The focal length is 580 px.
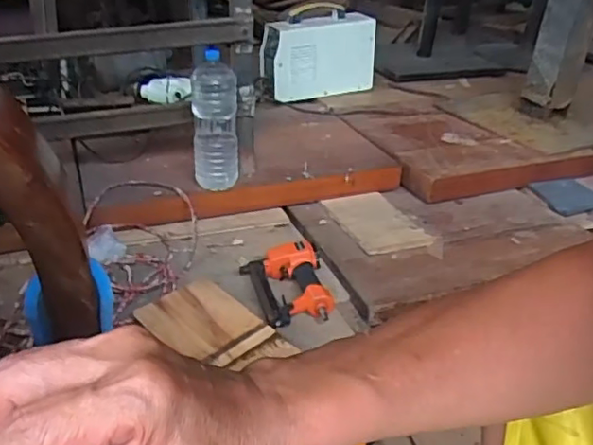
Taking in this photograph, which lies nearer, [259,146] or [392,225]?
[392,225]

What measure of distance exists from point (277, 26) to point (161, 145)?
2.289ft

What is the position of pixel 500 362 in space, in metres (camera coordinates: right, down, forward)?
(0.100, 0.069, 0.294)

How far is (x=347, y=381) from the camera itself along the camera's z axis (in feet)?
0.888

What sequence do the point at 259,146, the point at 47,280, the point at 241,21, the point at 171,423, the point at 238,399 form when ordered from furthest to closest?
the point at 259,146 → the point at 241,21 → the point at 47,280 → the point at 238,399 → the point at 171,423

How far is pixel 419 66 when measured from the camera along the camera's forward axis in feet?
7.793

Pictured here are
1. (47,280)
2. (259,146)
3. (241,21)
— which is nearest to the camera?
(47,280)

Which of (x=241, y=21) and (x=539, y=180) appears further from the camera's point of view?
(x=539, y=180)

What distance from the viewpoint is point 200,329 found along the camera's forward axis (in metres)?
1.020

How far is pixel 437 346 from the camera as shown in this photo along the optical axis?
0.295 meters

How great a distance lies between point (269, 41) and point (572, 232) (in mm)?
1181

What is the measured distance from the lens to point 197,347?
0.976 m

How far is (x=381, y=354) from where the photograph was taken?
0.944 feet

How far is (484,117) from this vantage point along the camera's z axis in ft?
6.128

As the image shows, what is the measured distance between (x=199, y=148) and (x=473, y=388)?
114.9 cm

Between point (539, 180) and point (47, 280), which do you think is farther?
point (539, 180)

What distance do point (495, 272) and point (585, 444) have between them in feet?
2.971

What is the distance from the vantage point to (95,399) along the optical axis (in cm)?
19.7

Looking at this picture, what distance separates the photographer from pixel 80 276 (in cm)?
47.4

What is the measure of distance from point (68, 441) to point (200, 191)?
3.999 ft

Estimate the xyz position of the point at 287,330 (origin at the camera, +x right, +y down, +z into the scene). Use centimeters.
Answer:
(-1.8, 19.6, 104.5)

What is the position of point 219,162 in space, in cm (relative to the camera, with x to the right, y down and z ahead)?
(-18.3, -14.1, 138.6)

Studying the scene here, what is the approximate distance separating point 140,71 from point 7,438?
7.051 feet
